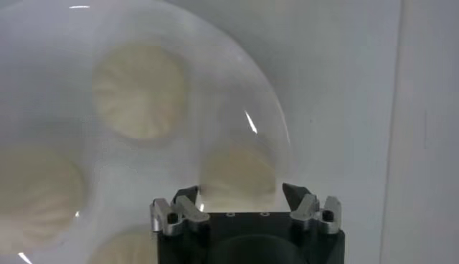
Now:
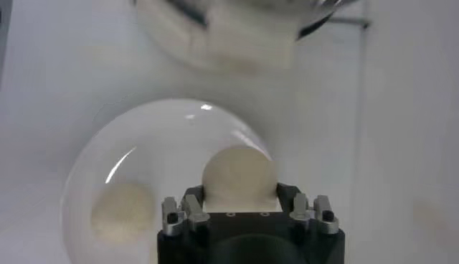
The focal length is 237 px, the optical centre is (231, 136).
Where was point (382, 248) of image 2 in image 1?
[423, 236]
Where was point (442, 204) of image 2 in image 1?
out of view
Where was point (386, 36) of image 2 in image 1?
out of view
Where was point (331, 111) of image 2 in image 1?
[366, 46]
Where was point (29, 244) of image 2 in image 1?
out of view
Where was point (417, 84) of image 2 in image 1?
out of view
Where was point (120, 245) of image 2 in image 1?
[25, 253]
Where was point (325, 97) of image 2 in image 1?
[358, 25]
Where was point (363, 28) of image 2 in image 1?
out of view
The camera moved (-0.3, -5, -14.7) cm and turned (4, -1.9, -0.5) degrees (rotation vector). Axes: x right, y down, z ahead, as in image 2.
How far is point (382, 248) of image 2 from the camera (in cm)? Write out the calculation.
Match in image 1: (423, 236)
Lens distortion: small
Without the rotation = (423, 236) rotated by (-4, 1.9, 0.5) degrees = (442, 261)
Shift in x = 442 - 382 = 60 px
Pixels from centre = 442 - 231 = 211 px
Depth = (focal length × move right - pixels from centre × move ahead) / shift = (237 × (-0.3) - 211 × (-14.7)) / 60 = (-71.1 - (-3101.7)) / 60 = 3030.6 / 60 = 50.5 cm
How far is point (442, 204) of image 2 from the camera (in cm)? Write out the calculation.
Match in image 1: out of view, so can't triangulate
Estimated depth ≈ 56.8 cm
